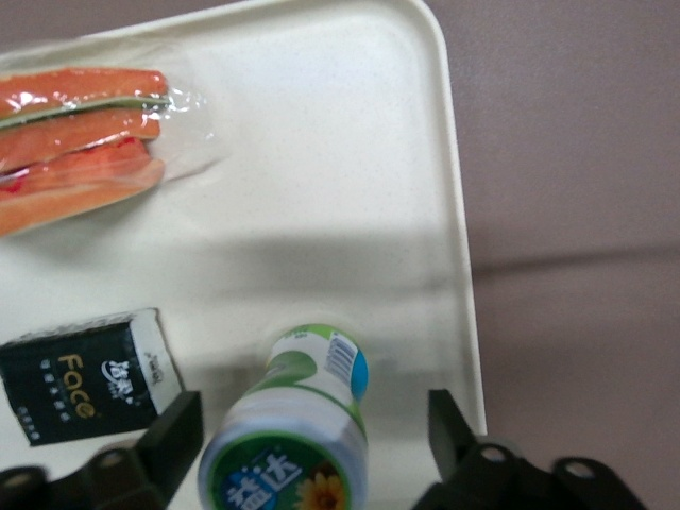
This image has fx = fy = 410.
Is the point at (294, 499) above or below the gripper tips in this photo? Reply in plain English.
The point at (294, 499) appears below the gripper tips in the photo.
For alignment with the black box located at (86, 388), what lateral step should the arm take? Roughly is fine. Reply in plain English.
Measured sideways from the fingers, the position of the black box is 11cm to the left.
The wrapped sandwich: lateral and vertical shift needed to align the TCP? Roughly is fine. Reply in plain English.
To face the wrapped sandwich head-on, the hand should translate 9cm to the left and 10cm up.
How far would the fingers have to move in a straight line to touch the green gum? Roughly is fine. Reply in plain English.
The separation between the fingertips and the green gum measures 4cm.
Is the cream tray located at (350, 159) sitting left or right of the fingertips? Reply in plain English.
To center on the cream tray, the arm must translate right.
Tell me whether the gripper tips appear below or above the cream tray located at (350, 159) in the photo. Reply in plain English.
The gripper tips appear below the cream tray located at (350, 159) in the photo.
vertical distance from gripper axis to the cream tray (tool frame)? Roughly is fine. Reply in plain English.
Viewed through the wrist-mounted camera, the cream tray is displaced vertically from the gripper's boresight by 9cm up.
